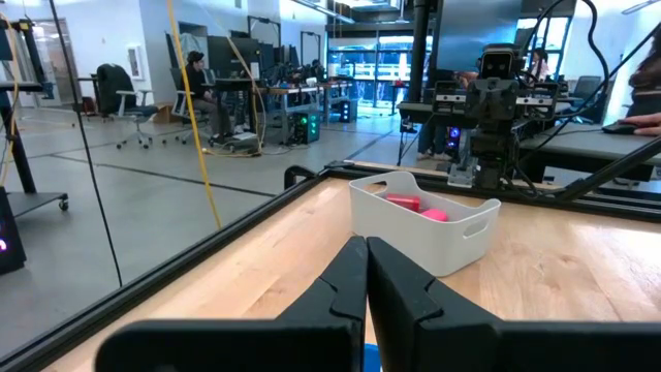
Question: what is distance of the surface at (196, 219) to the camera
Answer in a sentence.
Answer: The camera sees the surface at (196, 219) at a depth of 2.59 m.

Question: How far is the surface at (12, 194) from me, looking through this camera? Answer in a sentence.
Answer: The surface at (12, 194) has a depth from the camera of 2.65 m.

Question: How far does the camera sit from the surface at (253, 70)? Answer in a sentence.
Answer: The photo places the surface at (253, 70) at a depth of 4.74 m.

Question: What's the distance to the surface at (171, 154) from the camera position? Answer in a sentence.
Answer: Judging by eye, the surface at (171, 154) is 4.50 m from the camera.

